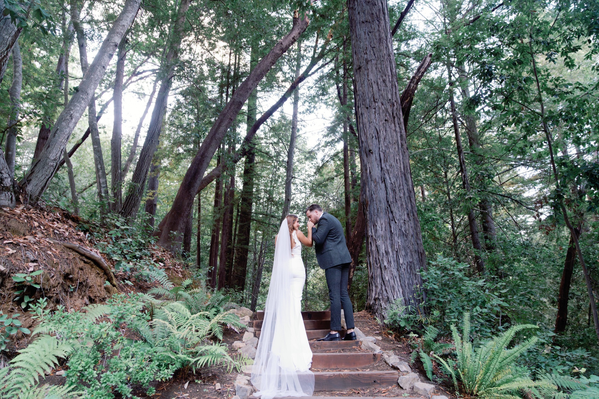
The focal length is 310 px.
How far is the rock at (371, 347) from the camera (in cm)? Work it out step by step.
Opposite edges: (361, 344), (382, 351)
Actual span ≈ 32.2 cm
Span in pixels = √((382 − 361)² + (351 − 344)²) = 22 px
Depth = focal length × actual span / span in pixels = 310 × 32.2 / 22 = 453.7 cm
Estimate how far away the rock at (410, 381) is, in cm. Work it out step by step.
Opposite edges: (399, 385), (418, 376)
Actual span ≈ 24.6 cm
Span in pixels = √((418 − 399)² + (385 − 376)²) = 21 px
Depth = focal length × actual span / span in pixels = 310 × 24.6 / 21 = 363.1 cm
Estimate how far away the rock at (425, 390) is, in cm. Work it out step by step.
Opposite edges: (413, 386), (434, 391)
Actual span ≈ 24.4 cm
Span in pixels = √((434 − 413)² + (391 − 386)²) = 22 px
Depth = focal length × actual span / span in pixels = 310 × 24.4 / 22 = 343.8 cm
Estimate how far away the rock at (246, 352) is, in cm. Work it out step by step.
Opposite edges: (237, 351), (256, 351)
Actual span ≈ 26.1 cm
Span in pixels = 256 − 237 = 19 px
Depth = focal length × actual span / span in pixels = 310 × 26.1 / 19 = 425.8 cm
